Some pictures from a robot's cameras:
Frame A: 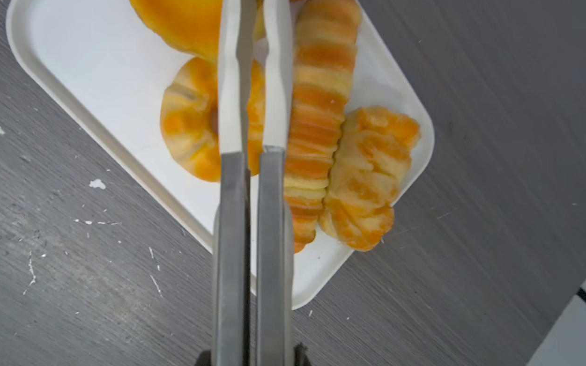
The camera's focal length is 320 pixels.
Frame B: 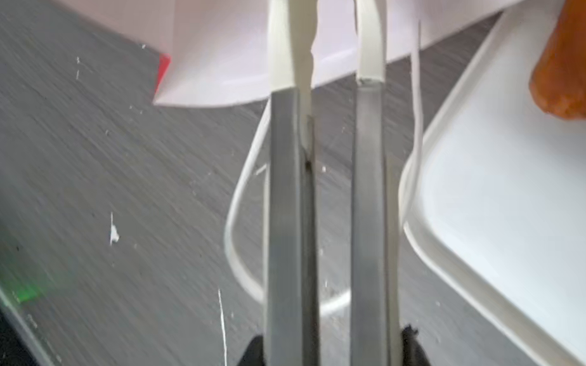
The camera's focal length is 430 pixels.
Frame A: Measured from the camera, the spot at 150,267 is 24.3 cm away.
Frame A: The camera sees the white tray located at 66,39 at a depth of 20.1 cm.
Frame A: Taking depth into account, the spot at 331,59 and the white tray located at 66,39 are 18.9 cm apart.
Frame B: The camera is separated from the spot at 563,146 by 18.6 cm.
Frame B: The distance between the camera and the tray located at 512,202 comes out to 19.7 cm.
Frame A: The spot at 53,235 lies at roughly 21.3 cm from the camera.
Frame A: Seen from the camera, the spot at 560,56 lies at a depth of 39.1 cm.
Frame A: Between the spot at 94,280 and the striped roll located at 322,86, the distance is 22.6 cm.
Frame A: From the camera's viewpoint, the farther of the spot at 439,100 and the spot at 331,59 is the spot at 439,100.
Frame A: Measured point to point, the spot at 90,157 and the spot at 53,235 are 6.1 cm apart.
